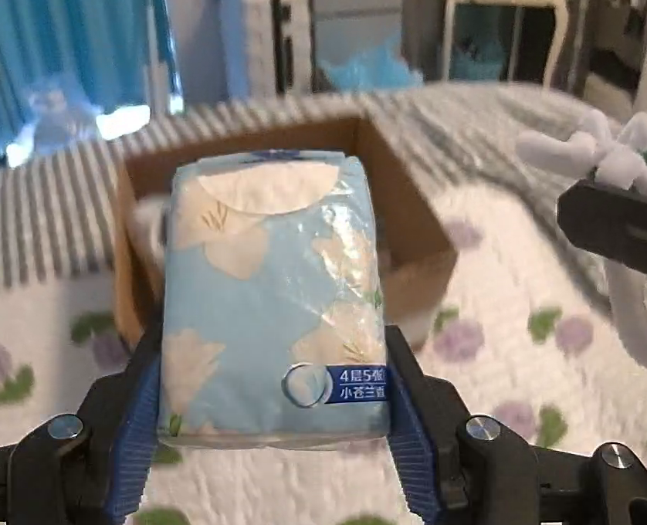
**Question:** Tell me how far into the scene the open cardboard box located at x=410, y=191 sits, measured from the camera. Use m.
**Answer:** 0.351

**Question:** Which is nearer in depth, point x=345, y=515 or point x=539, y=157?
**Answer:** point x=539, y=157

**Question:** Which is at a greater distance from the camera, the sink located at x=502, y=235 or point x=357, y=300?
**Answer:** Not in this picture.

